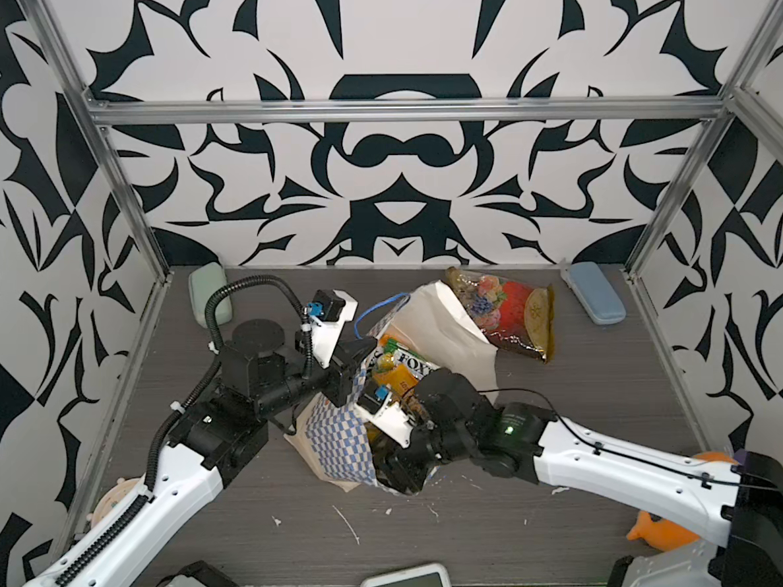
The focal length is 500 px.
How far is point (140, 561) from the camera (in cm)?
45.5
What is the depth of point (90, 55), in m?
0.887
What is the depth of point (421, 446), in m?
0.653
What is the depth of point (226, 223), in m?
1.187
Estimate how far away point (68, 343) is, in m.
0.929
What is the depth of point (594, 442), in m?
0.522
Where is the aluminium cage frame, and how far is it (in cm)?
(719, 109), 93.8 cm
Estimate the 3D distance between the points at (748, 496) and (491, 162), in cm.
78.1
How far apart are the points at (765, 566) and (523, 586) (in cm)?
45.0
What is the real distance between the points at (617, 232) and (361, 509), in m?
0.872
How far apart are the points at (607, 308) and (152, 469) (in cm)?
99.1
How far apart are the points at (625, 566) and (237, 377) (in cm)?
57.1
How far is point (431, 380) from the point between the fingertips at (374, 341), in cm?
12.4
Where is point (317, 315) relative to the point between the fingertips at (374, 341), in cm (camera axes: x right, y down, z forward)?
-6.6, -3.6, -11.4
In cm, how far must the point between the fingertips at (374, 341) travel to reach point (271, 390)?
17.7
